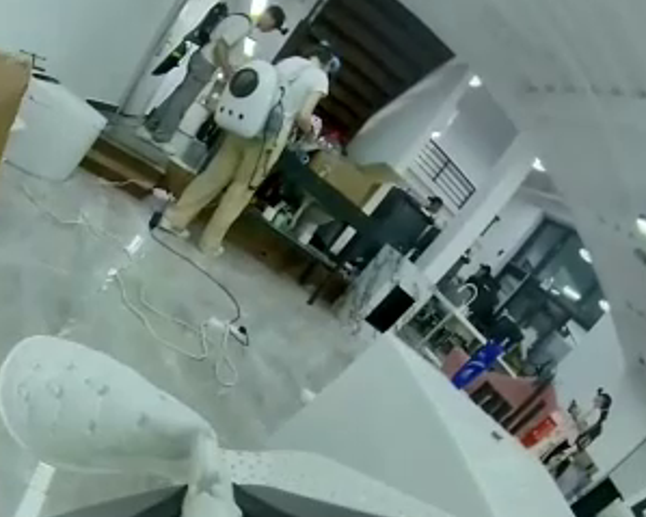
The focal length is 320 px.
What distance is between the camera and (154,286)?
4.317 ft

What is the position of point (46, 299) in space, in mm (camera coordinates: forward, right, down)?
(784, -858, 94)

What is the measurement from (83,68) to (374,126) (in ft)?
10.904

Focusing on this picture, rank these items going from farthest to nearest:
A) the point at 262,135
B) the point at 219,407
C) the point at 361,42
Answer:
the point at 361,42 > the point at 262,135 > the point at 219,407

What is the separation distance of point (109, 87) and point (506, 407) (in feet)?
12.487

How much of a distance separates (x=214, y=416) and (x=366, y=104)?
166.04 inches

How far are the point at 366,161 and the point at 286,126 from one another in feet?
7.035

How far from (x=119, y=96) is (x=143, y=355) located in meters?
3.352

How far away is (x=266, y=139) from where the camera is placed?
191.5 cm

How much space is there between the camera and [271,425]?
110.4 centimetres

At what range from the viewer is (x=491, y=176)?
11.442 ft

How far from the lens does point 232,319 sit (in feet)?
5.196

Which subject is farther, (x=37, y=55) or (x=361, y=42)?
(x=361, y=42)

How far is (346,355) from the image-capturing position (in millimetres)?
2397

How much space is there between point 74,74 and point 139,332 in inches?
90.20

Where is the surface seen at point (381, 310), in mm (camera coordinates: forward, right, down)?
(3002, 527, 447)

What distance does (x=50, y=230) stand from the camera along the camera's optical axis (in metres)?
1.097

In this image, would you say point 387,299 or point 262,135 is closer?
point 262,135

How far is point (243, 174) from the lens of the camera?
1988mm

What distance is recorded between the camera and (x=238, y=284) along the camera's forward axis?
2.062 meters

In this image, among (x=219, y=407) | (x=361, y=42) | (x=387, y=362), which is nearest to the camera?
(x=387, y=362)

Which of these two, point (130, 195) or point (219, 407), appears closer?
point (219, 407)

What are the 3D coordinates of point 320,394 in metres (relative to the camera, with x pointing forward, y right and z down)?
(0.937, 0.009, 0.400)
